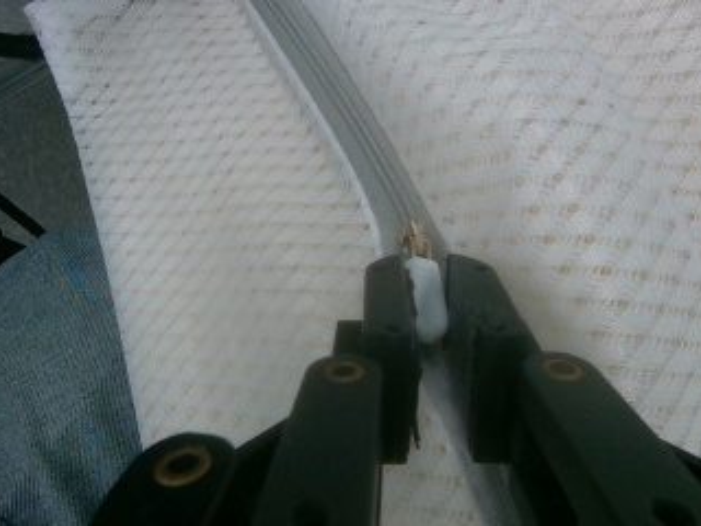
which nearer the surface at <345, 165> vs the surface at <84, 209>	The surface at <345, 165>.
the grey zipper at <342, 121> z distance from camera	136 millimeters.
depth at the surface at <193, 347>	148 millimeters.
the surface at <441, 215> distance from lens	119 millimeters.
